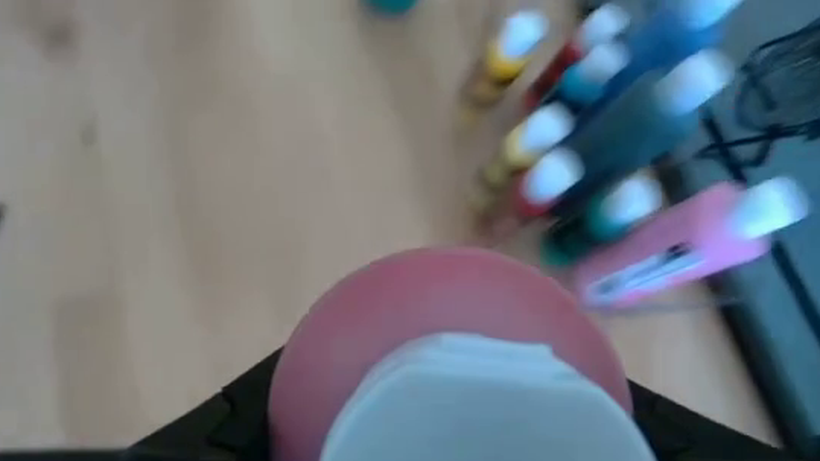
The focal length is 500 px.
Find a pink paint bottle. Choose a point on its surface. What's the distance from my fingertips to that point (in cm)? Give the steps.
Where the fingertips would meet: at (427, 350), depth ~ 10.9 cm
Pink paint bottle: at (708, 235), depth ~ 29.2 cm
Forward = object depth - fingertip depth = 29.2 - 10.9 = 18.3 cm
Right of the fingertips ~ 18.5 cm
Down from the fingertips ~ -3.7 cm
Straight-line distance = sqrt(forward**2 + right**2 + down**2) = sqrt(18.3**2 + 18.5**2 + (-3.7)**2) = 26.3 cm
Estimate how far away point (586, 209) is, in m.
0.36
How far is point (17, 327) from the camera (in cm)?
32.3
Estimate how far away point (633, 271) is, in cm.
34.0
